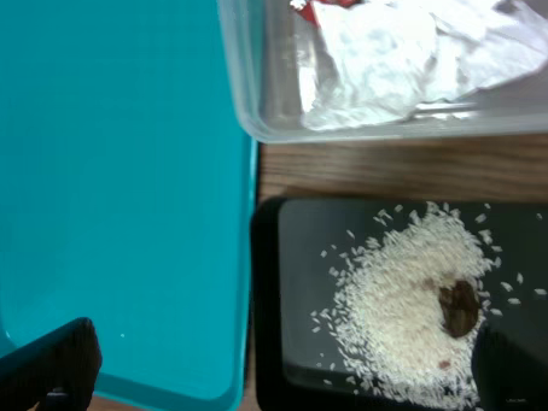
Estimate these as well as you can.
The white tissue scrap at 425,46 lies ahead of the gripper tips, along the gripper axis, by 16.8 centimeters.
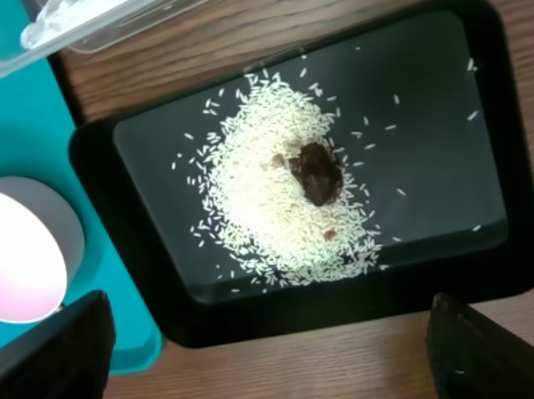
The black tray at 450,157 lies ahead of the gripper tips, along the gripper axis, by 18.3 centimeters.
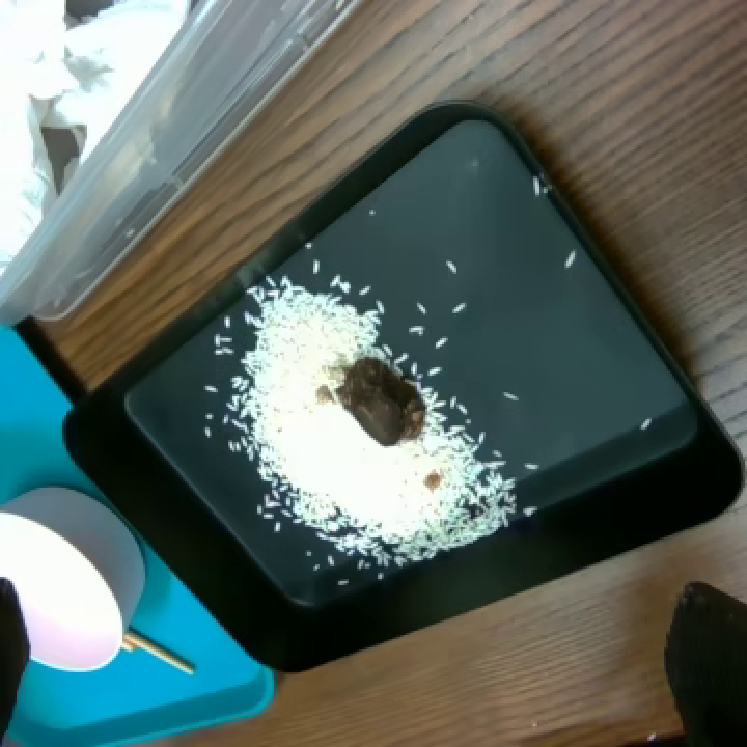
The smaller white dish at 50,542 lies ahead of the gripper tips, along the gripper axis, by 22.5 centimeters.
